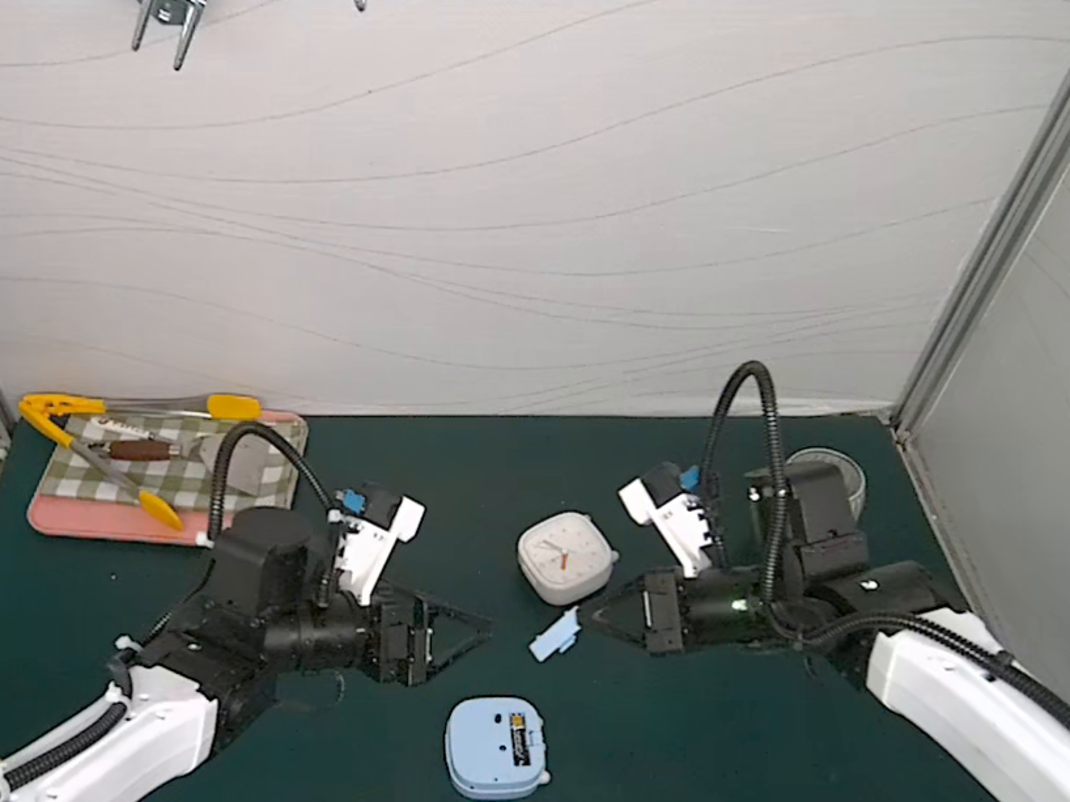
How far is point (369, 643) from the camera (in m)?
0.73
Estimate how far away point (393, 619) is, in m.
0.72
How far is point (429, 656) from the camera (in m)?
0.72
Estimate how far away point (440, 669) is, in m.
0.73
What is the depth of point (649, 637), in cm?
71.7
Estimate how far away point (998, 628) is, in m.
1.10
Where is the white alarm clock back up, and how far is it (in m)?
(568, 555), 1.063 m
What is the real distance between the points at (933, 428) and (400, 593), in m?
0.83
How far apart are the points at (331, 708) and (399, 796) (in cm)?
21.4
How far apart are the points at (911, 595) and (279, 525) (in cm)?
42.0
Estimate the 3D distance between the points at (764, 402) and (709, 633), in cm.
18.5
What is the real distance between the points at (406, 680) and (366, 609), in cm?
6.3
